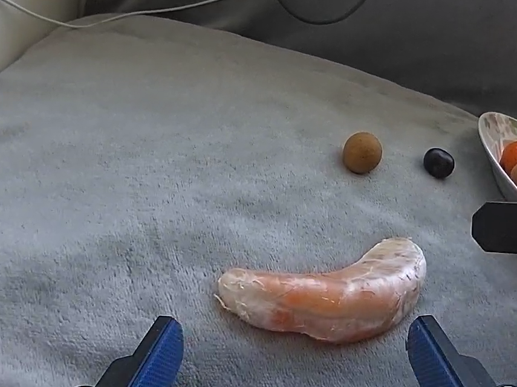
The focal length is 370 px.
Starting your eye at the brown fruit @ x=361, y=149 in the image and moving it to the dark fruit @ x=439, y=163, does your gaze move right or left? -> Right
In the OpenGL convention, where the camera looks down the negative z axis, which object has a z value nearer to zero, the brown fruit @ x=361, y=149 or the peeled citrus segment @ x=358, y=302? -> The peeled citrus segment
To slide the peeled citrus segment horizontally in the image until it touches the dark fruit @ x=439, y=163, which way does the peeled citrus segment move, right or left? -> Right
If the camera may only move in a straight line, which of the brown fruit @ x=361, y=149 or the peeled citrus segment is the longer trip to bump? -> The brown fruit
